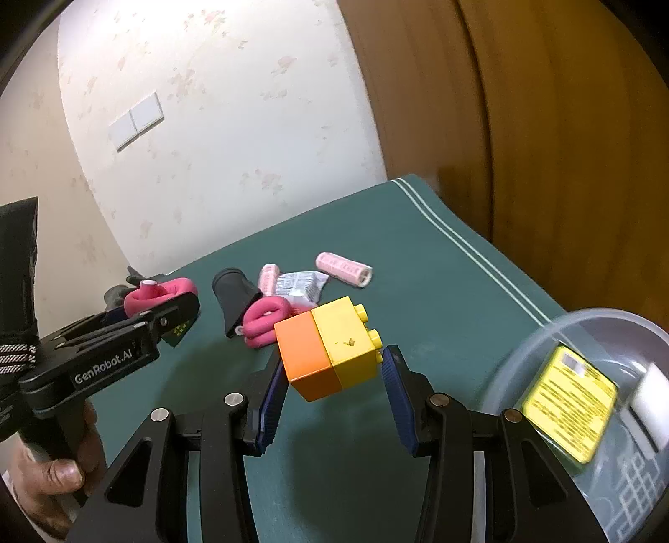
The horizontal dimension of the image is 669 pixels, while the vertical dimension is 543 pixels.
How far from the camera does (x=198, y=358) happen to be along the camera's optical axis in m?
0.277

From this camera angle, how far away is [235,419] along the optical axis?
2.85 inches

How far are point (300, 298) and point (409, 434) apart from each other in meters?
0.213

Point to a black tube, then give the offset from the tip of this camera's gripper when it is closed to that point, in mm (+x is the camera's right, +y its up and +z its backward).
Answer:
[234,299], offset (-116, 14, -162)

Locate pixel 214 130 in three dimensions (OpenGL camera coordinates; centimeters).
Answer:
(-28.9, 36.8, -51.2)

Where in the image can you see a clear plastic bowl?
[523, 355]

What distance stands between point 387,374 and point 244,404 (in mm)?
62

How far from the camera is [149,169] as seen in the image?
0.516 m

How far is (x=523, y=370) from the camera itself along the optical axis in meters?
0.123

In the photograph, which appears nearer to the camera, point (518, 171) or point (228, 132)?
point (518, 171)

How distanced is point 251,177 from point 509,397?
666 mm

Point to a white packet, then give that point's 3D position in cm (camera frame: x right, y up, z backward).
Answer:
(301, 286), at (-3.3, -0.7, -28.0)

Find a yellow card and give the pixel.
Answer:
(573,401)

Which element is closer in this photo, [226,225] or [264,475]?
[264,475]

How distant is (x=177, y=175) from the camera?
549mm

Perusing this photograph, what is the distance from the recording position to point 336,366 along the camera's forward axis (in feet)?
0.332

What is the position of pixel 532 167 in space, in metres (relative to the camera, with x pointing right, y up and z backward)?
(0.209, 0.118, -0.192)

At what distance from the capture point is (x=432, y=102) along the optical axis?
307 millimetres

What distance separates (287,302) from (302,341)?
0.477ft

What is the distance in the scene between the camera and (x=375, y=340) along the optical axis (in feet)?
0.352

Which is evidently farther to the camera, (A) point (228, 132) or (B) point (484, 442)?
(A) point (228, 132)
